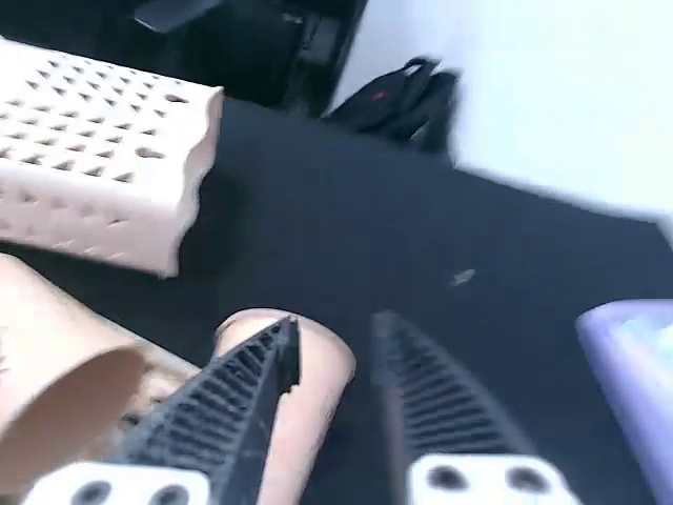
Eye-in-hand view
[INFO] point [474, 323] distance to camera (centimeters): 35
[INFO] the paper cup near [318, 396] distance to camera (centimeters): 22
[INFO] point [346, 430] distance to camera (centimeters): 27
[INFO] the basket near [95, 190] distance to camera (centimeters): 26
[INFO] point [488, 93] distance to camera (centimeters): 96
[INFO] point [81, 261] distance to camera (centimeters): 29
